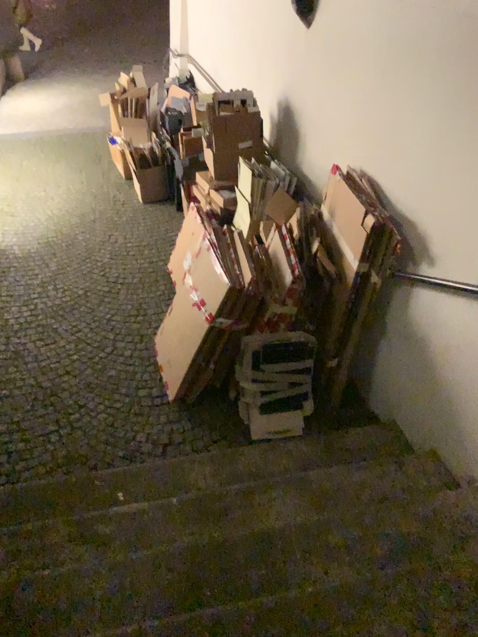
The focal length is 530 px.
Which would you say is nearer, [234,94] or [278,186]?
[278,186]

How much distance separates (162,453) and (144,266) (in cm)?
197

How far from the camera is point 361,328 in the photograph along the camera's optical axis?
2840mm

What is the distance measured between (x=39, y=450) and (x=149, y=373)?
2.63 ft

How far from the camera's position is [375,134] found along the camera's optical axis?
100 inches

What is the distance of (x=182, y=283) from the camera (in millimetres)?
3494

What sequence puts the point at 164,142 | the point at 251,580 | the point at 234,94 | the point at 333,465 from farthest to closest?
the point at 164,142 > the point at 234,94 > the point at 333,465 > the point at 251,580

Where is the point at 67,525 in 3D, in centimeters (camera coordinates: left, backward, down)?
(72, -222, 90)

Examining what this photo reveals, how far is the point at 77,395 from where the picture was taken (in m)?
3.20

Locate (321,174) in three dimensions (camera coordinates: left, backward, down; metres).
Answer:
(-0.50, -3.19, -0.83)

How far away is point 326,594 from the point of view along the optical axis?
5.47 ft

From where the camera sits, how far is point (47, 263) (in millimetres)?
4387

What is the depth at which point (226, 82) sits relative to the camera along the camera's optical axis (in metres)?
4.89

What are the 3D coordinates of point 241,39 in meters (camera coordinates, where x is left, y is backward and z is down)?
(-0.03, -4.31, -2.22)

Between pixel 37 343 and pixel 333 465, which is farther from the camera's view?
pixel 37 343

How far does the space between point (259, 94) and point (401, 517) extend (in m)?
3.19

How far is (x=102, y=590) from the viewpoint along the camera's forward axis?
1.84 meters

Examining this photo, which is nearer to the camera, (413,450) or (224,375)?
(413,450)

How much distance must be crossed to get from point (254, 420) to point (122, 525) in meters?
0.95

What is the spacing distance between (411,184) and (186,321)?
147cm

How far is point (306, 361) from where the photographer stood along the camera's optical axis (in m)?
2.90

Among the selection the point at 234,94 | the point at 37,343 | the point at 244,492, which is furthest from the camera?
the point at 234,94

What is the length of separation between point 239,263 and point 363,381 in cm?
103
